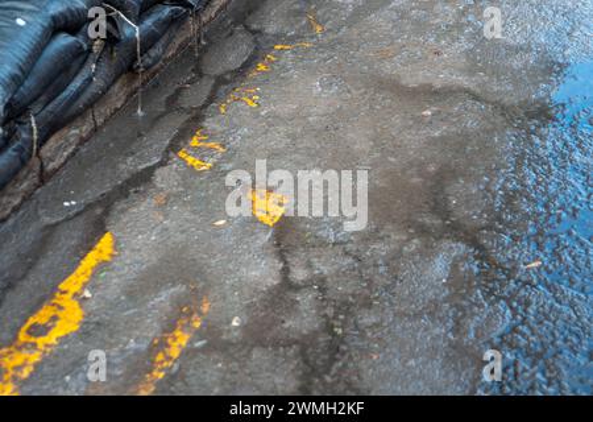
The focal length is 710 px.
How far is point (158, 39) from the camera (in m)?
4.121
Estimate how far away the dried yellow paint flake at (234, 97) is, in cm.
407.8
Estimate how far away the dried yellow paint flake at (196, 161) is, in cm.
358.2
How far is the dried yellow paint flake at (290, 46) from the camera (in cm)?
457.8
